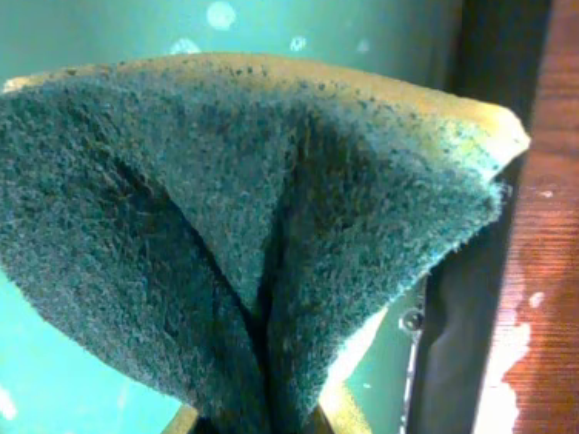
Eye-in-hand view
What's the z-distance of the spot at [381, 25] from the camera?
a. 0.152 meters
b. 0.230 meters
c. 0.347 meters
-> a
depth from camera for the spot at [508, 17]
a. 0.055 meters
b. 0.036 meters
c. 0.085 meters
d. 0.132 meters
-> d
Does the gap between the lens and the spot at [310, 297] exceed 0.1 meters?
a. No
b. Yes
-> a
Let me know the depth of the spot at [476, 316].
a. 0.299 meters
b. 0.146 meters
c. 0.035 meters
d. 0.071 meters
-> b
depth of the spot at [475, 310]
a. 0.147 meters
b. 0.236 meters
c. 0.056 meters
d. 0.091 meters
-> a
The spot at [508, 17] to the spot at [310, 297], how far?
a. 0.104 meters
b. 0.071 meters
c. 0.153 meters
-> a
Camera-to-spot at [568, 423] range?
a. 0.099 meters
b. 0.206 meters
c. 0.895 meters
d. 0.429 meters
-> b
